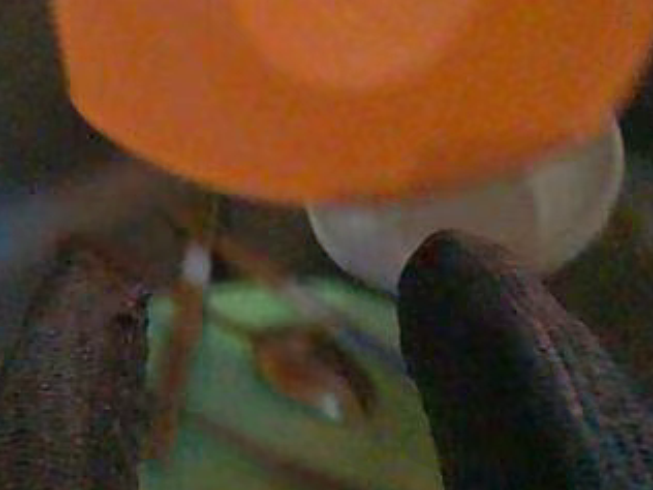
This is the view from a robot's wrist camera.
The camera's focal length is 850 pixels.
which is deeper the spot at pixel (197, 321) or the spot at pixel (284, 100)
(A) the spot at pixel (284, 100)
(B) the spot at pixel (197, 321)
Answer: B
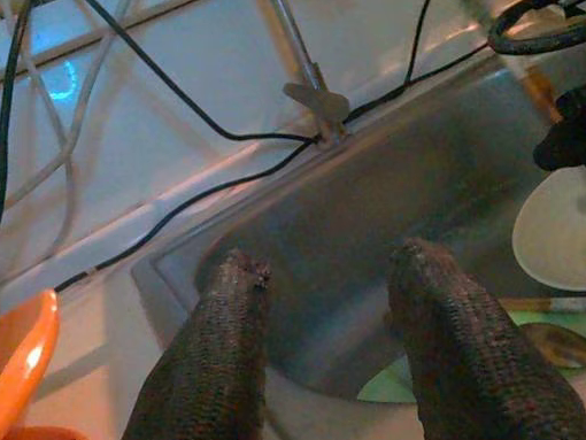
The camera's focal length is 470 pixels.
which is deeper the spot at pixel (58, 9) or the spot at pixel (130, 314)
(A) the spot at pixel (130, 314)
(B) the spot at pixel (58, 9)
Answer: B
